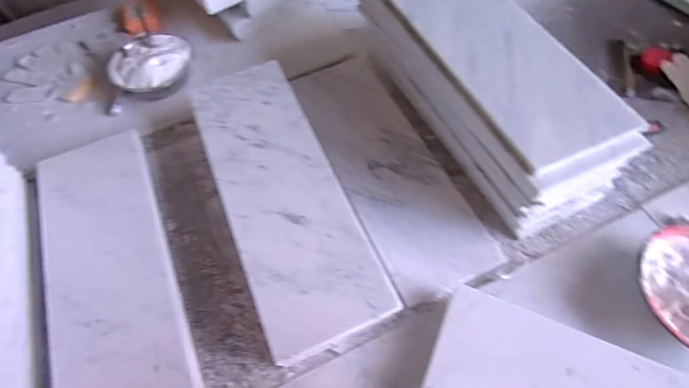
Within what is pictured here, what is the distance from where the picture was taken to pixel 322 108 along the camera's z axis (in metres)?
0.722

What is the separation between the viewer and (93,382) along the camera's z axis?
0.472 meters

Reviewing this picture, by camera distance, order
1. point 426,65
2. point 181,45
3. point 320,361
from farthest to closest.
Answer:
1. point 181,45
2. point 426,65
3. point 320,361

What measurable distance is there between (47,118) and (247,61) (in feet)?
1.247

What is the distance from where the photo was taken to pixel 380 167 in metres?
0.650

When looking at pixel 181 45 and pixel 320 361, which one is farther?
pixel 181 45

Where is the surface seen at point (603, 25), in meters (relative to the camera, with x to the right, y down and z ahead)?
(0.528, -0.343, 0.829)

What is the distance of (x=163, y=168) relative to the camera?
68.3 cm

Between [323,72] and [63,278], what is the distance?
543 mm

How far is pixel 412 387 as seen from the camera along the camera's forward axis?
48.4 cm

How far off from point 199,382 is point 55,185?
1.265ft

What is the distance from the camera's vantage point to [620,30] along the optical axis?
2.664ft

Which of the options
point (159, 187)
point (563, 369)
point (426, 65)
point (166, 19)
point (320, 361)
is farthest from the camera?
point (166, 19)

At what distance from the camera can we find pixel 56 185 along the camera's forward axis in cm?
62.6

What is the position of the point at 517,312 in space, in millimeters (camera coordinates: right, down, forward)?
(202, 139, 477)

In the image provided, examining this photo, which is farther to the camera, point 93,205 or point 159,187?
point 159,187

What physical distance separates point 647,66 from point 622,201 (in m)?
0.308

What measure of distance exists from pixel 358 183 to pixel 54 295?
0.440 meters

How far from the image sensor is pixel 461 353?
1.521 ft

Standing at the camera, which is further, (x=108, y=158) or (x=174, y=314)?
(x=108, y=158)

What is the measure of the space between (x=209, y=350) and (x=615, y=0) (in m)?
1.025

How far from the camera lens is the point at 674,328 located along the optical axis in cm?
46.6

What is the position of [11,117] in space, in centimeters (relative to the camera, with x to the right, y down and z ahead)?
(-61.5, -14.2, 75.3)
